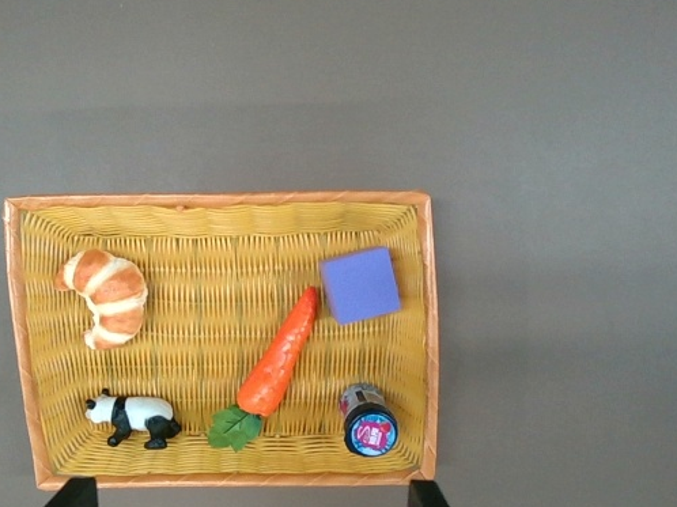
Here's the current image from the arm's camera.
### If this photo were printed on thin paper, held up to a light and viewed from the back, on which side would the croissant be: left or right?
Right.

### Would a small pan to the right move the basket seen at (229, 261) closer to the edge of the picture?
Yes.

